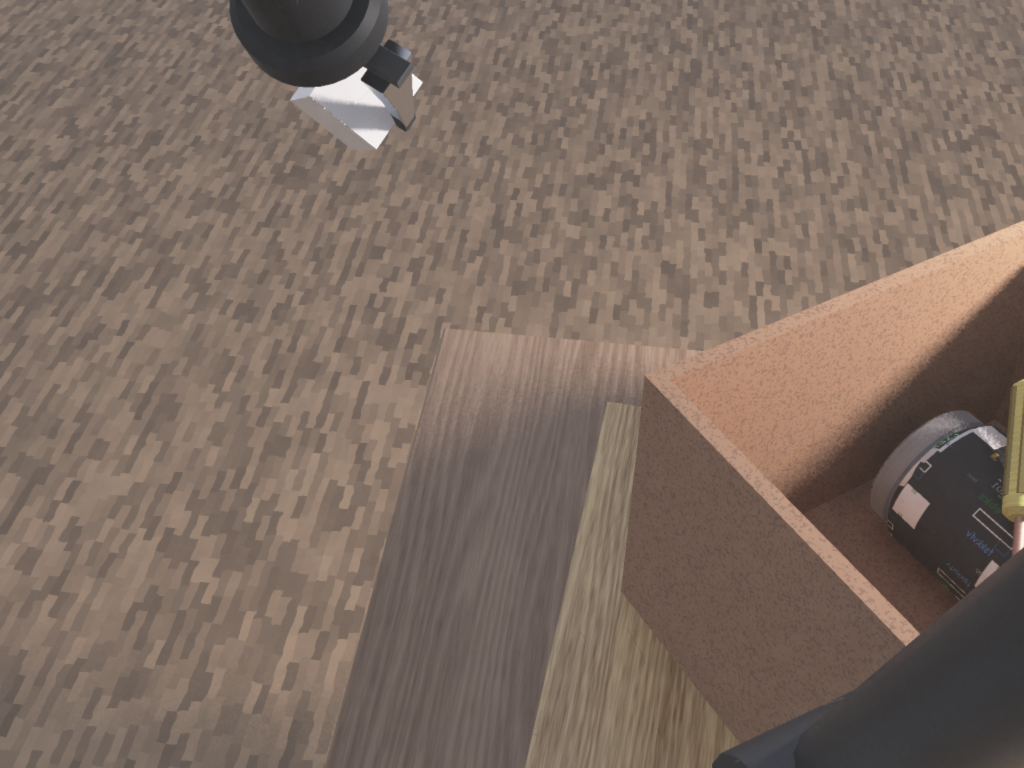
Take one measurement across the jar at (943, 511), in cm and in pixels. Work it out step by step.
Real span ~ 7.7 cm
Opposite edges: (907, 550), (1005, 448)
Span in pixels = sqrt((1005 - 907)**2 + (550 - 448)**2) = 141 px
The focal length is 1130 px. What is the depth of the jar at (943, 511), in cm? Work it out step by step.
Depth = focal length * real span / span in pixels = 1130 * 7.7 / 141 = 61.7 cm
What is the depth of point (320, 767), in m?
1.287
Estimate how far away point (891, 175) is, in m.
2.175
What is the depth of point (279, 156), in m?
2.222
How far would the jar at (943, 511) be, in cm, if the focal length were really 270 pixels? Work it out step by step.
Depth = focal length * real span / span in pixels = 270 * 7.7 / 141 = 14.7 cm
